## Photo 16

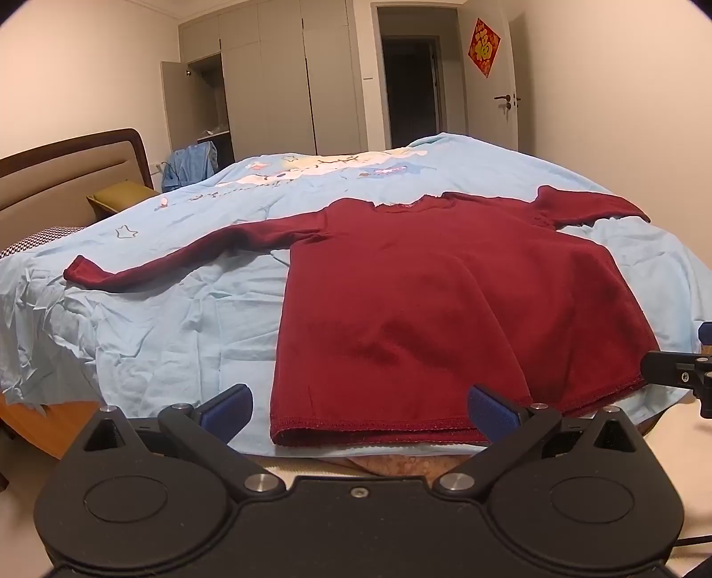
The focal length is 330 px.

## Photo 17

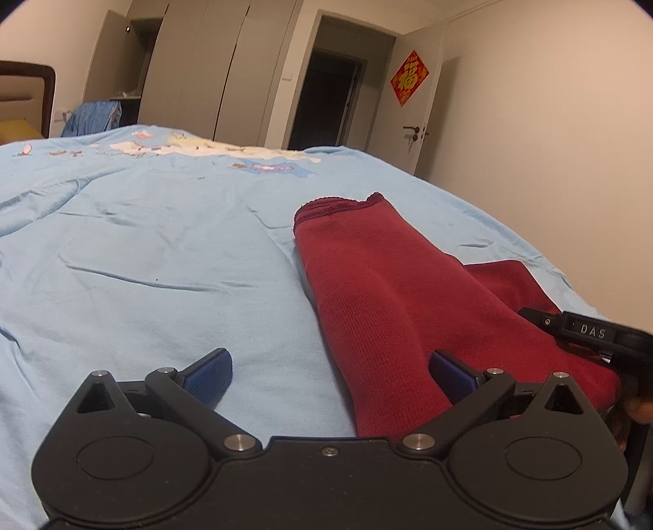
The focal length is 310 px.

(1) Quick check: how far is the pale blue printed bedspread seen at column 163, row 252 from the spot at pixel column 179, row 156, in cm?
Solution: My estimate is 67.6 cm.
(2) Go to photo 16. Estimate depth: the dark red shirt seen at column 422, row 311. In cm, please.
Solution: Looks like 29.9 cm.
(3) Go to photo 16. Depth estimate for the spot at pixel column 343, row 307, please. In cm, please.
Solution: Estimated at 31.8 cm.
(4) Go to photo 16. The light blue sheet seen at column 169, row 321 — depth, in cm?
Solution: Looks like 30.9 cm.
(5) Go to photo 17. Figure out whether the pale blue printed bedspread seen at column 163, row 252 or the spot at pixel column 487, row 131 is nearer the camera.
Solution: The closer one is the pale blue printed bedspread seen at column 163, row 252.
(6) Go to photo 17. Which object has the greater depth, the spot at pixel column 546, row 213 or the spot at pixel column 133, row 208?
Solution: The spot at pixel column 546, row 213 is more distant.
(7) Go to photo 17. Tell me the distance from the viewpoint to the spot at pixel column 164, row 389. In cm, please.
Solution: Roughly 8.0 cm.
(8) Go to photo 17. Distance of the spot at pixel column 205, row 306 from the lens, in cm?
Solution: About 18.5 cm.
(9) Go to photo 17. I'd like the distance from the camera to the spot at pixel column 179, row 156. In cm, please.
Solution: About 73.1 cm from the camera.
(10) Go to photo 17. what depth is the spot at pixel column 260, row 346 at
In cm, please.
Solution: About 16.7 cm from the camera.
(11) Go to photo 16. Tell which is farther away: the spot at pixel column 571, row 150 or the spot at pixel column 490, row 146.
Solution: the spot at pixel column 571, row 150
